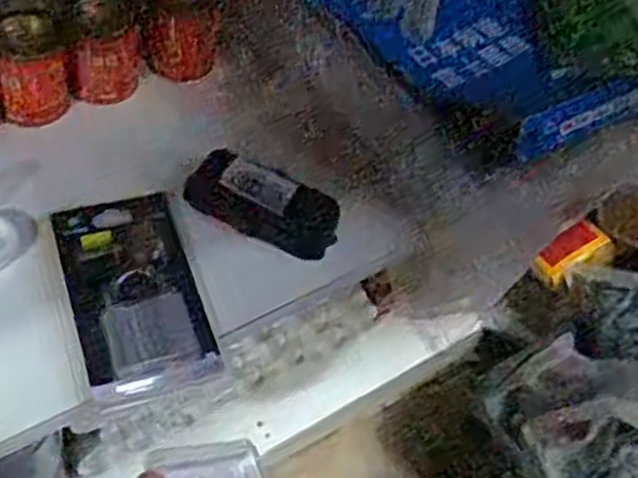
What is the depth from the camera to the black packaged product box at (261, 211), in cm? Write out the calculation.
Edge pixels: (189, 175), (337, 238)
Physical size across the line of sight: about 11.3 cm
Apparent size = sqrt((337 - 189)^2 + (238 - 175)^2) = 161 px
Focal length: about 800 px
Depth = focal length * physical size / apparent size = 800 * 11.3 / 161 = 56.1 cm
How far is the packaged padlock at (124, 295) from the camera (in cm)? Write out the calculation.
Edge pixels: (114, 201), (161, 390)
Physical size across the line of sight: about 12.4 cm
Apparent size = sqrt((161 - 114)^2 + (390 - 201)^2) = 195 px
Depth = focal length * physical size / apparent size = 800 * 12.4 / 195 = 50.9 cm
